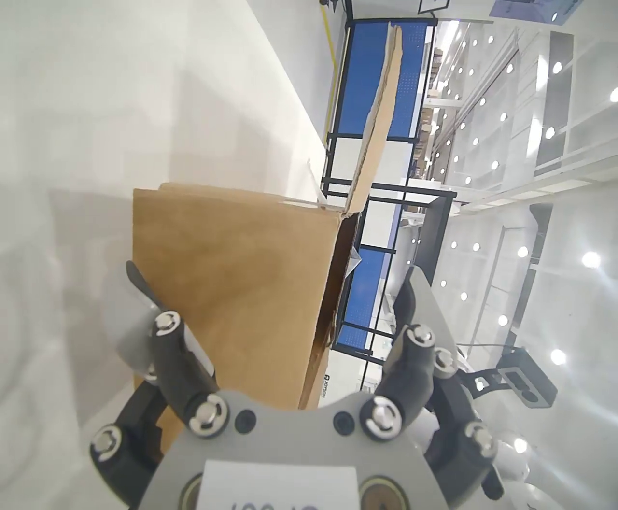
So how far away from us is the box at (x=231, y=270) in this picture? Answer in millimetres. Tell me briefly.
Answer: From the lens, the box at (x=231, y=270) is about 145 millimetres away.
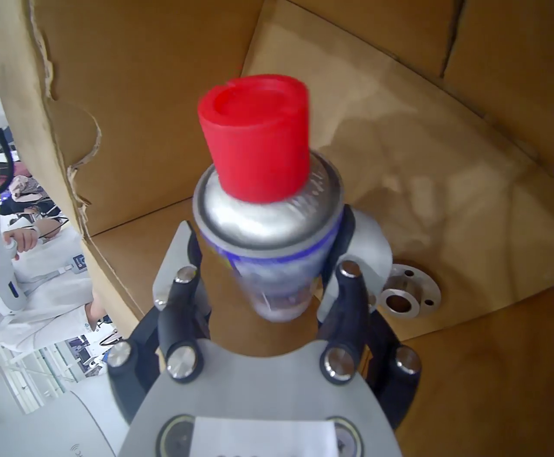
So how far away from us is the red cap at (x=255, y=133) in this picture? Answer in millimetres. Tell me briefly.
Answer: From the lens, the red cap at (x=255, y=133) is about 55 millimetres away.
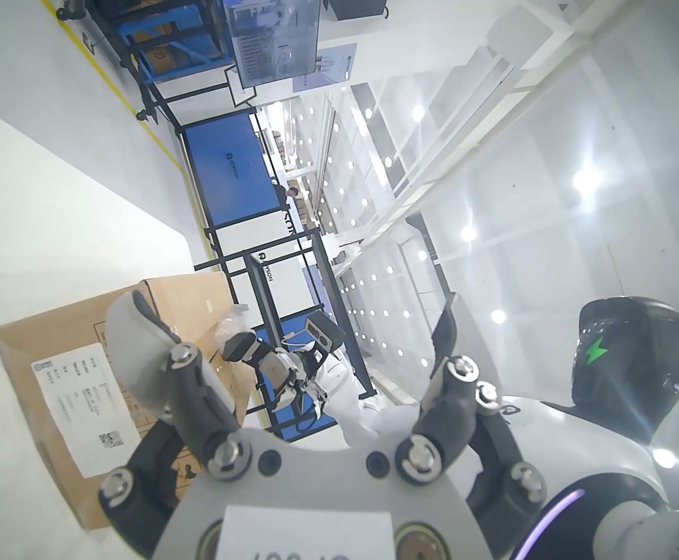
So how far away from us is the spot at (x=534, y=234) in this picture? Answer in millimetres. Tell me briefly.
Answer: From the lens, the spot at (x=534, y=234) is about 3884 millimetres away.
